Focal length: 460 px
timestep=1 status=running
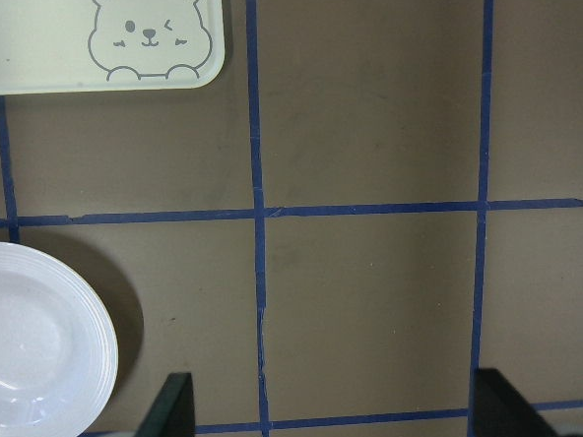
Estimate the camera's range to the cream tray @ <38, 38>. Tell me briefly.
Looks like 0.432 m.
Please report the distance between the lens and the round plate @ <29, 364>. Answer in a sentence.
It's 0.481 m away.
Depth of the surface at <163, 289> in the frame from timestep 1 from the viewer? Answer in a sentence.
That's 0.482 m.
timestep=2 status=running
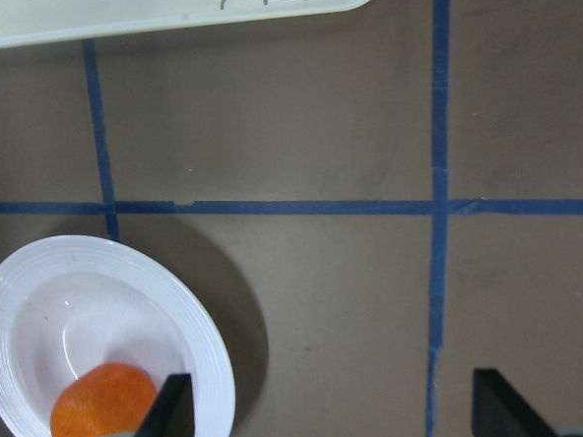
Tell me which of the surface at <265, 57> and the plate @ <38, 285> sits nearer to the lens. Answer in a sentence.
The closer one is the surface at <265, 57>.
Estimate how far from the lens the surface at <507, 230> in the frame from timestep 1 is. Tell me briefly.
Maybe 0.496 m.
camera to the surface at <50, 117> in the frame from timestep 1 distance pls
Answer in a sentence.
It's 0.447 m away.
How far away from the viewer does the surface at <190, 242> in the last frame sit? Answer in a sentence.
The depth is 0.350 m.
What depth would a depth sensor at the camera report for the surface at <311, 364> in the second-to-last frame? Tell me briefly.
Roughly 0.507 m from the viewpoint.
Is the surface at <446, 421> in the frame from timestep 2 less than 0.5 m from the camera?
yes
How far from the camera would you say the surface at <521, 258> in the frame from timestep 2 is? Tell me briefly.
Around 0.302 m.
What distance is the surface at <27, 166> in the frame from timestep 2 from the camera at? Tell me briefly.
Roughly 0.364 m from the viewpoint.
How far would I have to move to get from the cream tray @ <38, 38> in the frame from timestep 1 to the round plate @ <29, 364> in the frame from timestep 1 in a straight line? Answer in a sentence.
My estimate is 0.330 m.
